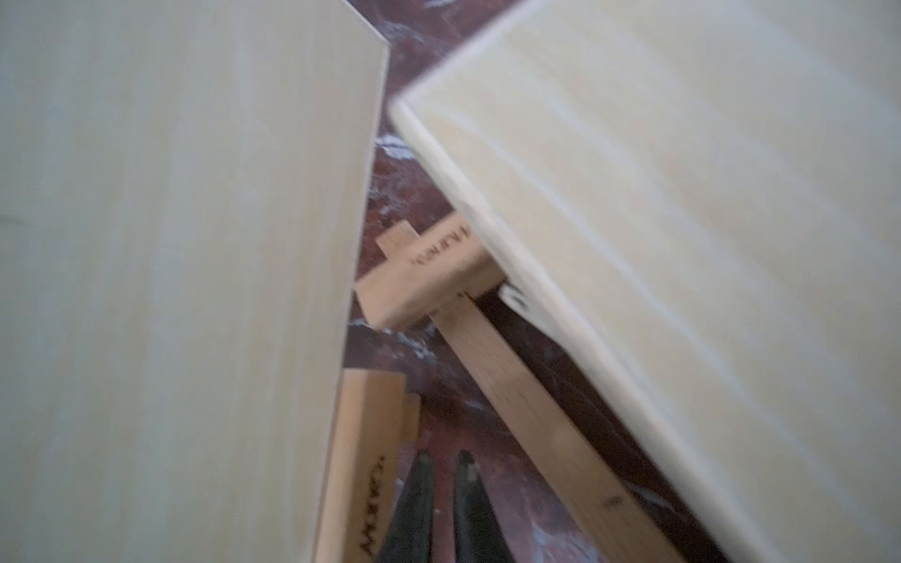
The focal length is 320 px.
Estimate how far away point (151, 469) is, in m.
0.07
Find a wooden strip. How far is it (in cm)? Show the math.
Position in the image: (611, 519)
Opposite edges: (530, 458), (573, 424)
Size in the image = √((573 - 530)² + (458 - 424)²) = 55 px
Actual size ≈ 1.8 cm
Distance = focal length · actual size / size in the image = 320 · 1.8 / 55 = 10.5 cm
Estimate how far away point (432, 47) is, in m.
0.22
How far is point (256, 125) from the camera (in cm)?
8.9
